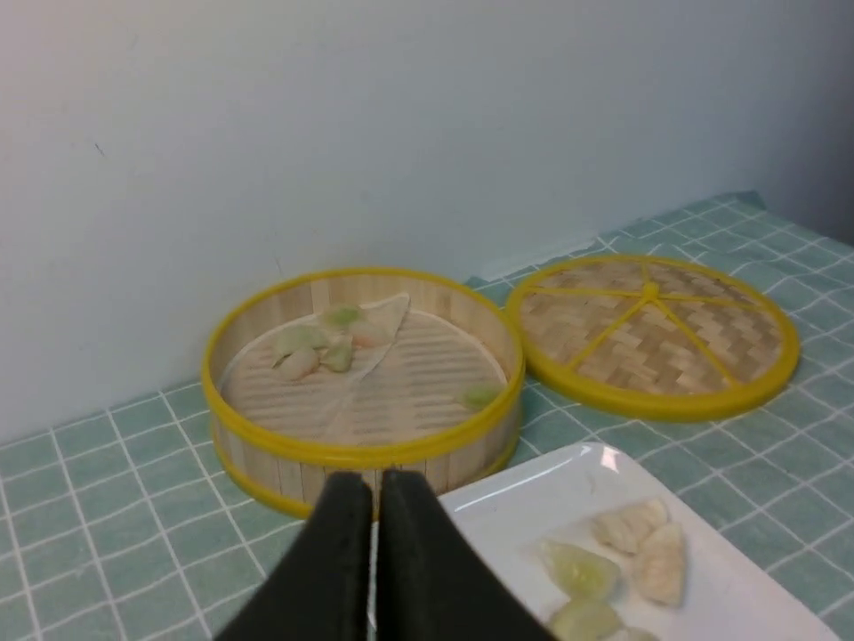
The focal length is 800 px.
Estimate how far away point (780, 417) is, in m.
0.667
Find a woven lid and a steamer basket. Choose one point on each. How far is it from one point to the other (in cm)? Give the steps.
Woven lid: pixel (656, 339), depth ≈ 71.2 cm
Steamer basket: pixel (407, 430), depth ≈ 60.3 cm
Difference in the image plane ≈ 23.6 cm
Depth difference = 71.2 − 60.3 = 10.9 cm
Distance = √(difference in the image plane² + depth difference²) = √(23.6² + 10.9²) = 26.0 cm
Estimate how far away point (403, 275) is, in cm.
73.5
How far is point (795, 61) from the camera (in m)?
0.946
